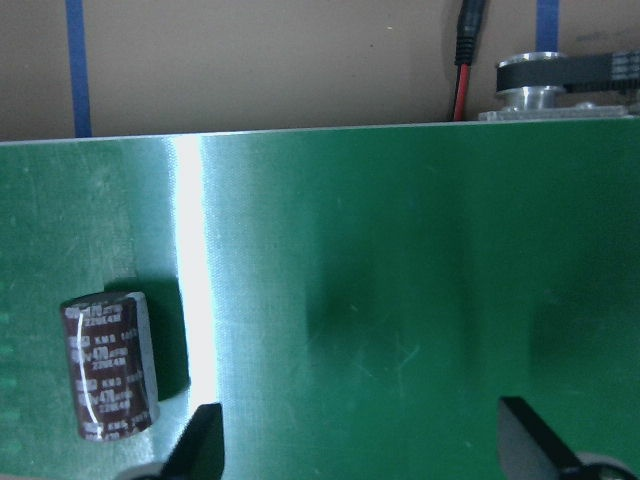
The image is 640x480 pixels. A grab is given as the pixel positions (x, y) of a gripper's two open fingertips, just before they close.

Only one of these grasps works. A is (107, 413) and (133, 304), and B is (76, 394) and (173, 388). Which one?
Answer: B

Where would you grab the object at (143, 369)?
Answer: [[59, 378], [186, 339]]

